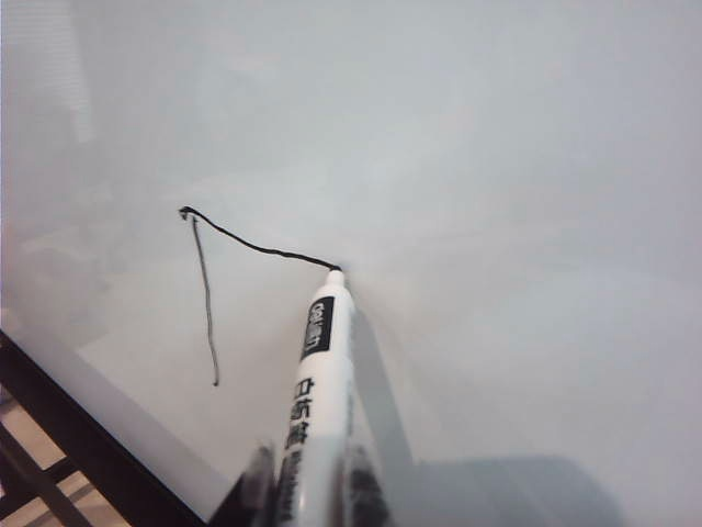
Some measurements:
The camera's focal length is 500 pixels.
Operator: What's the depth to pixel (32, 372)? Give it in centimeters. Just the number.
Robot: 55.6
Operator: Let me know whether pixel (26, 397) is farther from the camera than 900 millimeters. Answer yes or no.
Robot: No.
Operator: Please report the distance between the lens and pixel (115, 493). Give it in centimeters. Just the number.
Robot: 43.0
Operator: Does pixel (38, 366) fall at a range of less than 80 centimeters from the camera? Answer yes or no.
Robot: Yes.
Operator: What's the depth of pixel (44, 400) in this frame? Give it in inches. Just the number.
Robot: 20.5
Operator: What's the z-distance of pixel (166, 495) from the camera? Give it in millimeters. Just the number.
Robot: 429
